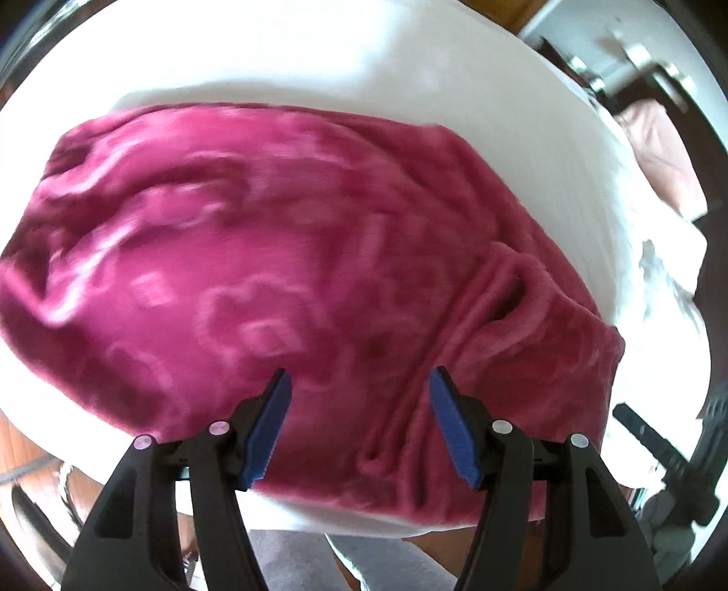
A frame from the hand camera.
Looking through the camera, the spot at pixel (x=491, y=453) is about 6.8cm away.
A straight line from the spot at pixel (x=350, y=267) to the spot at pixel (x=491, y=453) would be 13.8cm long.
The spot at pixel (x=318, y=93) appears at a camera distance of 19.8cm.
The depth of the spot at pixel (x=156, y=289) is 15.1cm.
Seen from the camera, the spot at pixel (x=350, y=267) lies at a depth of 18.0cm.
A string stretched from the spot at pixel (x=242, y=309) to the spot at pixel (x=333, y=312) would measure 5.8cm.
